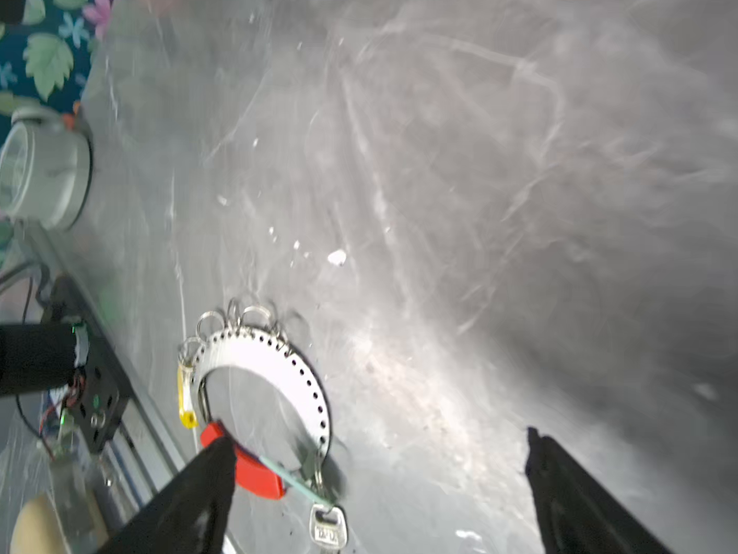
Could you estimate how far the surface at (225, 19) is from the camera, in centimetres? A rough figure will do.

30 centimetres.

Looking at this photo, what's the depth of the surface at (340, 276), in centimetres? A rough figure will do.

22 centimetres.

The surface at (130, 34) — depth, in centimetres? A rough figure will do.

40 centimetres.

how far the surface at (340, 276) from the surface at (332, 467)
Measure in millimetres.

103 millimetres.

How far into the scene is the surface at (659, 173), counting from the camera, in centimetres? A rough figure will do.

13 centimetres.

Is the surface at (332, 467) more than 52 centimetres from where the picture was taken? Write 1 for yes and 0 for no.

0

